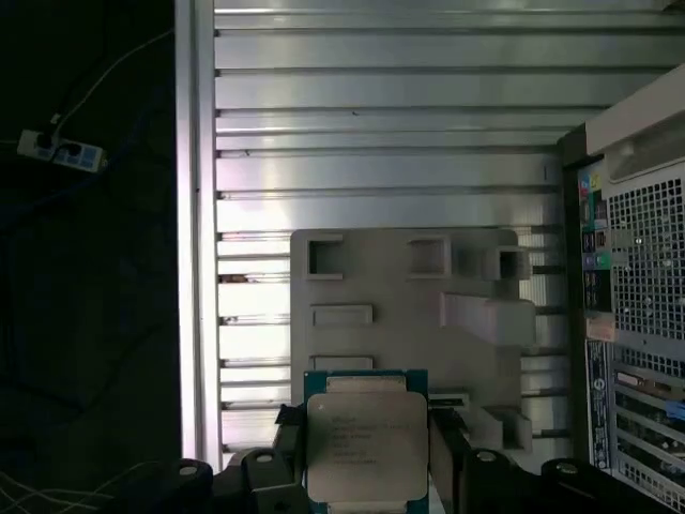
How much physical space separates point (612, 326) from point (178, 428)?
3.798 feet

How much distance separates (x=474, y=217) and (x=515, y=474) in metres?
0.330

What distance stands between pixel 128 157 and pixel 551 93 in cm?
113.7

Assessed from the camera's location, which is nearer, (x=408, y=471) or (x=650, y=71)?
(x=408, y=471)

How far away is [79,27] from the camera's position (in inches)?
47.65

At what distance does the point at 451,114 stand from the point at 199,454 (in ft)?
1.322

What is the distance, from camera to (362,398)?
0.142m

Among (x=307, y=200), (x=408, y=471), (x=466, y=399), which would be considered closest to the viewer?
(x=408, y=471)

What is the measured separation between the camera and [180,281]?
0.397 m

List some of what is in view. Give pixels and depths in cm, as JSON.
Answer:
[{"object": "cpu", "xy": [366, 455], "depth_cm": 14.1}, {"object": "grey plastic fixture plate", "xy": [412, 283], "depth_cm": 39.7}]

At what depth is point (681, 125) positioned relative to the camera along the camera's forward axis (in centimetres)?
27.3

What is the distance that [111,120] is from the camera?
3.938ft

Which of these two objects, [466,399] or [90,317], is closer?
[466,399]

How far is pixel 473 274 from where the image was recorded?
40.1cm

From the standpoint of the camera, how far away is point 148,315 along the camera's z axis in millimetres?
1187

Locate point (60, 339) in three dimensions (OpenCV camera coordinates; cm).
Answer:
(-79.1, 21.8, 117.5)

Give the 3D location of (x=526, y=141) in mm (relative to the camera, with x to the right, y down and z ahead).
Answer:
(180, -118, 413)

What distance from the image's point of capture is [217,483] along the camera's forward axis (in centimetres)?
10.3
